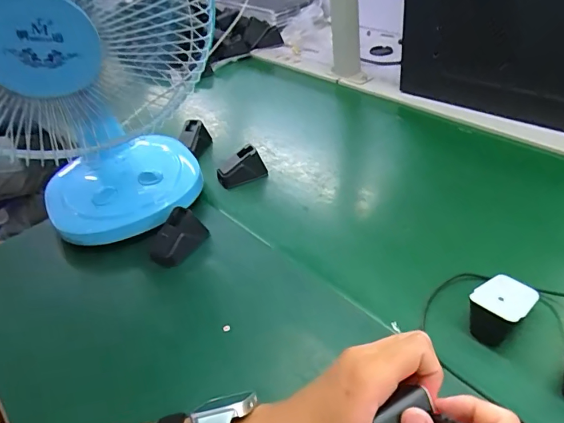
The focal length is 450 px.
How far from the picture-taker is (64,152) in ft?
1.796

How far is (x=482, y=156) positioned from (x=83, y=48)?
549mm

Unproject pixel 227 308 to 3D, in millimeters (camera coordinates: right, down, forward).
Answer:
(-56, 100, 467)

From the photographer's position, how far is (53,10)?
377mm

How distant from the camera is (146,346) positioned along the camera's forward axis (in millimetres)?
469

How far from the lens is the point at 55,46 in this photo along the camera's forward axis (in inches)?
15.69

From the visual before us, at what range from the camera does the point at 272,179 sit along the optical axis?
66.2 cm

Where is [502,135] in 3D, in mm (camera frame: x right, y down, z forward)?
(329, -113, 662)

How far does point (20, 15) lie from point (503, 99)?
66.0 centimetres

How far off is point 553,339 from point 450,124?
1.344 feet

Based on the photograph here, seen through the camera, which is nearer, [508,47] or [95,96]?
[95,96]

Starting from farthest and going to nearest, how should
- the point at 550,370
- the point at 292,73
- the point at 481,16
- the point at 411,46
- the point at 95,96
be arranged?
the point at 292,73 > the point at 411,46 > the point at 481,16 > the point at 95,96 > the point at 550,370

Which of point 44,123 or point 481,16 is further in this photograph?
point 481,16

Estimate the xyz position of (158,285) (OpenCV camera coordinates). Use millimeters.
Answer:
(-139, 83, 518)

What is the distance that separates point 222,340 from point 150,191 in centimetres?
23.5

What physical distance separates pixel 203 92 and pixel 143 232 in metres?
0.456

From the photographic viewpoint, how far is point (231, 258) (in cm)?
53.9

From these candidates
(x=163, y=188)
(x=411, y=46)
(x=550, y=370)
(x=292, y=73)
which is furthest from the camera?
(x=292, y=73)

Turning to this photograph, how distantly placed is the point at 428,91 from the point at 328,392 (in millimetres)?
614

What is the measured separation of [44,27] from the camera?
38.1cm

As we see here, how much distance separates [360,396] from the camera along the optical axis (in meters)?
0.280

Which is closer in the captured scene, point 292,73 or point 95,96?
point 95,96

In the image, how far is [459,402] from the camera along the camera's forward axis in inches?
10.86
